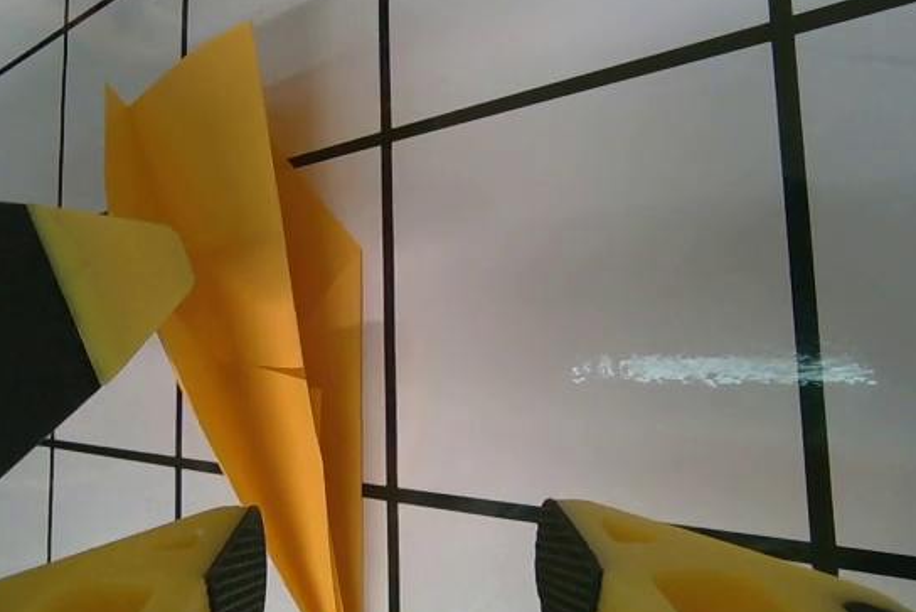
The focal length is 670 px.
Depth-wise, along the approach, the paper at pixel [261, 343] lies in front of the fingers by 9 cm.
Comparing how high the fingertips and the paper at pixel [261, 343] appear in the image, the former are lower.
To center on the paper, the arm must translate left.
